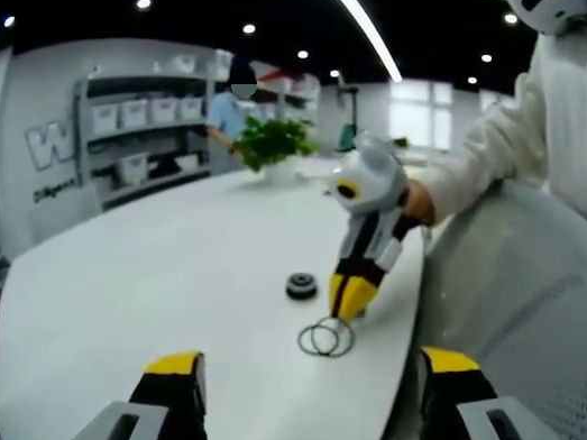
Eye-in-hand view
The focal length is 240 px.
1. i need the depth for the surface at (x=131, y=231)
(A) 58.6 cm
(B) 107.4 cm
A
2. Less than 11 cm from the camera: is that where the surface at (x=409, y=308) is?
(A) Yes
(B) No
B
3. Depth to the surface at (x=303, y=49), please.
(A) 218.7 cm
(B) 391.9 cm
B
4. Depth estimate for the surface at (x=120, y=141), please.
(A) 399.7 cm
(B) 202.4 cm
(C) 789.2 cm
B
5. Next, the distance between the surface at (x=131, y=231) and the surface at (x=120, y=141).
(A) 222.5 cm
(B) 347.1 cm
A
